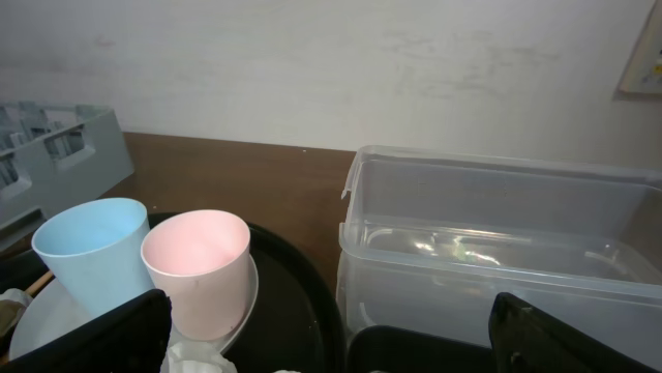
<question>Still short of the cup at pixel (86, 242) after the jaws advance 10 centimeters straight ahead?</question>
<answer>Yes</answer>
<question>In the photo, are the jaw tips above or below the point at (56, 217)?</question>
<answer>Below</answer>
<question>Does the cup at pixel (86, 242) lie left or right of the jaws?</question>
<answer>Left</answer>
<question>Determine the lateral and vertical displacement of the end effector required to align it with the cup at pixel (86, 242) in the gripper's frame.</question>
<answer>20.7 centimeters left and 9.0 centimeters down</answer>
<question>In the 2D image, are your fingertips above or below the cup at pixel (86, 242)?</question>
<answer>Below</answer>
